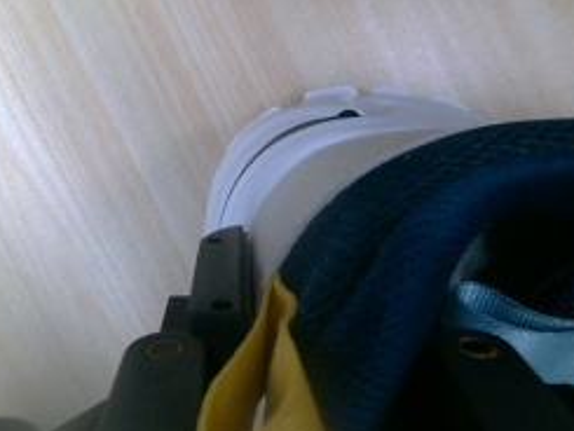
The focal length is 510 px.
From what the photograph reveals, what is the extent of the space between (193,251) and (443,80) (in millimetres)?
92

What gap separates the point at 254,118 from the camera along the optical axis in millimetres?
157

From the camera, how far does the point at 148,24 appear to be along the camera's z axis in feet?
0.499

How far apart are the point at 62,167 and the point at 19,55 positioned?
0.121 ft

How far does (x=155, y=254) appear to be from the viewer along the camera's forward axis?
0.545ft

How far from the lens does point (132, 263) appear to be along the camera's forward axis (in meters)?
0.167

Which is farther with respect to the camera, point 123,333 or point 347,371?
point 123,333

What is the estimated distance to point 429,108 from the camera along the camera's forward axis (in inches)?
5.94

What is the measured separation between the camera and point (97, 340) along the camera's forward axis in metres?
0.172

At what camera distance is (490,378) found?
0.066 metres

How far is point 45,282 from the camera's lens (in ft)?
0.550

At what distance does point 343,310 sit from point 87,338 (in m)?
0.130

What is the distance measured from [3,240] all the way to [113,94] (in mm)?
63

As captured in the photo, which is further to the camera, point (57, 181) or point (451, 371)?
point (57, 181)

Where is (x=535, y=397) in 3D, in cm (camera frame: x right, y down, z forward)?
(3.0, 2.2, 6.3)

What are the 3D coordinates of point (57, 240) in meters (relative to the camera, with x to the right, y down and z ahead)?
(-0.077, 0.008, 0.165)
